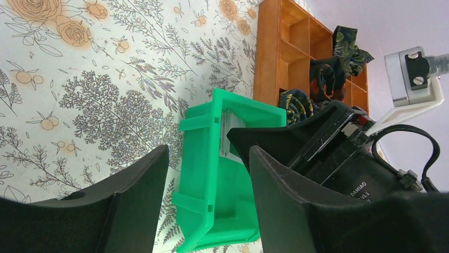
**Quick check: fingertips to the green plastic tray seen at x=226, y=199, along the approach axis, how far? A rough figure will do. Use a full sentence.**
In the pointing direction, the distance still to close between the jaws and the green plastic tray is 54 mm.

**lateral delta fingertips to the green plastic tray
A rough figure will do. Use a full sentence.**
The sideways correction needed to align the end effector with the green plastic tray is 21 mm to the right.

